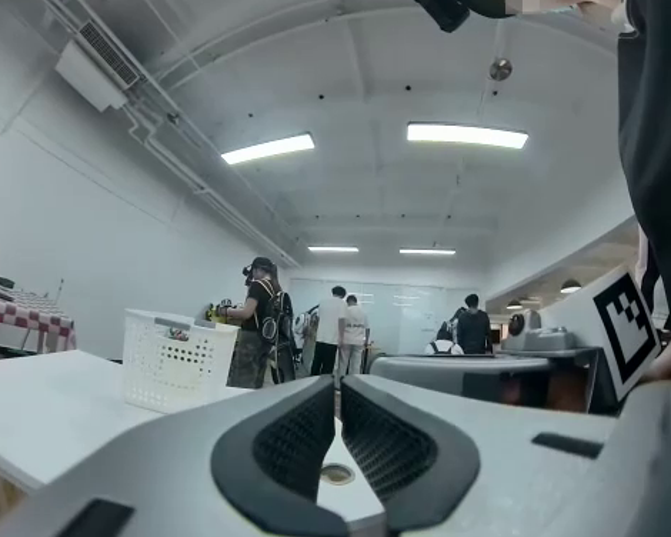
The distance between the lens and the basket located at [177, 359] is 0.36 m.
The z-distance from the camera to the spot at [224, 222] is 3.91 m.
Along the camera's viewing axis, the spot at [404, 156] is 3.01 m out.
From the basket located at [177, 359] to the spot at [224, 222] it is 4.13 m.
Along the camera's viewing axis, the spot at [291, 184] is 4.03 m out.
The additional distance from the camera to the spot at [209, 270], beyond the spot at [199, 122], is 1.09 m.
